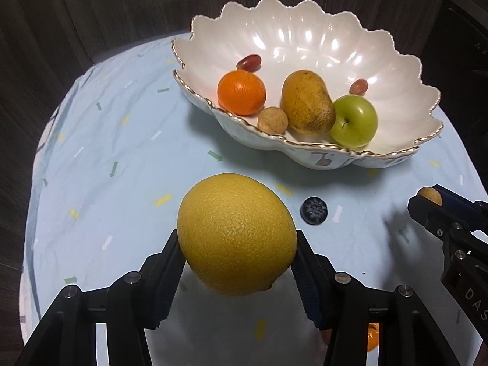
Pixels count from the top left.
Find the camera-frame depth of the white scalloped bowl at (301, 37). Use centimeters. 26.8 cm from the camera.
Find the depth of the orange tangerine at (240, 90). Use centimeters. 18.8 cm from the camera.
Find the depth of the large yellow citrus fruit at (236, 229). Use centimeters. 8.6 cm from the camera.
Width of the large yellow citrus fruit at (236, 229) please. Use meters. Around 0.055 m, I'd say.
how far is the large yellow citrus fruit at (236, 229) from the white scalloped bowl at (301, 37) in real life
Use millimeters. Around 299 mm, point to point.
